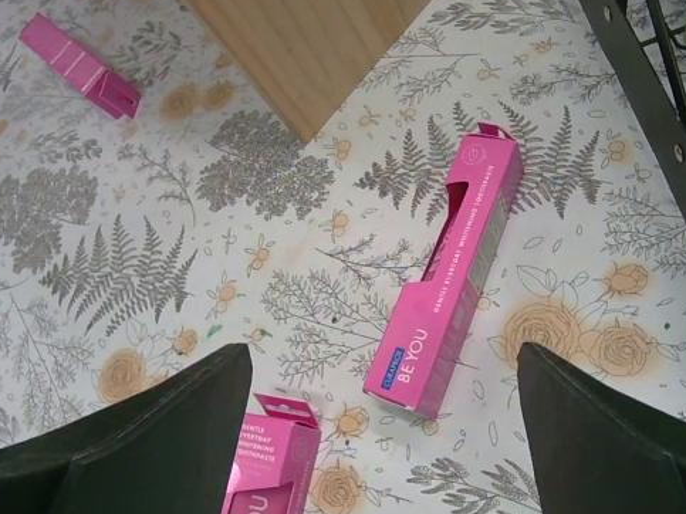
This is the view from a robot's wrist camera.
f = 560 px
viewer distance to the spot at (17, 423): 428mm
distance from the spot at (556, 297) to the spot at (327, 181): 178mm
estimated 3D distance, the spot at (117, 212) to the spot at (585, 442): 450mm
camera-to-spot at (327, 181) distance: 398mm
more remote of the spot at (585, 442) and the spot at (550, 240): the spot at (550, 240)
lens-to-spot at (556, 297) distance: 299mm
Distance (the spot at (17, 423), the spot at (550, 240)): 403mm
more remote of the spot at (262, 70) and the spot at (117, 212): the spot at (117, 212)
